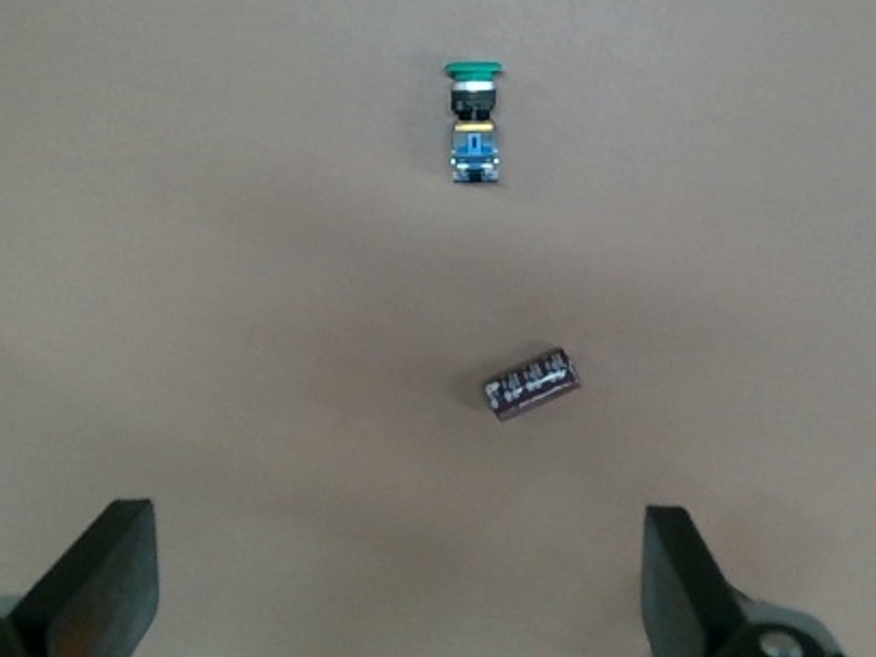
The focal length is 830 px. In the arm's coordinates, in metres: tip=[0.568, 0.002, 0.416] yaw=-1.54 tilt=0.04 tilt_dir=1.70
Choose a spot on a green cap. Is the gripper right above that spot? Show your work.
Green cap: at (464, 69)
Spot straight below the gripper: (465, 237)
Offset right in the picture ~ 0.003 m
Offset up in the picture ~ 0.114 m
Picture right, in the arm's axes = (cos(yaw), sin(yaw)) = (cos(-1.54), sin(-1.54)) = (0.031, -1.000)
Picture up, in the arm's axes = (-sin(yaw), cos(yaw)) = (1.000, 0.031)
Move = offset right * picture right + offset up * picture up = 0.003 * (0.031, -1.000) + 0.114 * (1.000, 0.031) = (0.114, 0.001) m
Target = tip + move = (0.568, 0.002) + (0.114, 0.001) = (0.682, 0.003) m
Length of the move = sqrt(0.114**2 + 0.001**2) = 0.114 m
Lined up (within 0.02 m)? 0.114 >= 0.02, so no
